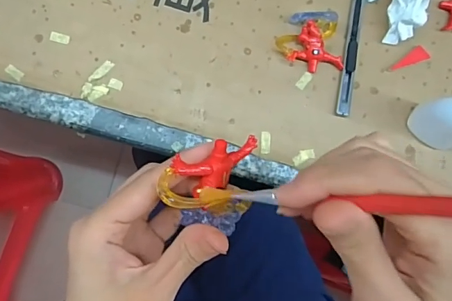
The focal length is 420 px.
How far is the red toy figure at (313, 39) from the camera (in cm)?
36.1
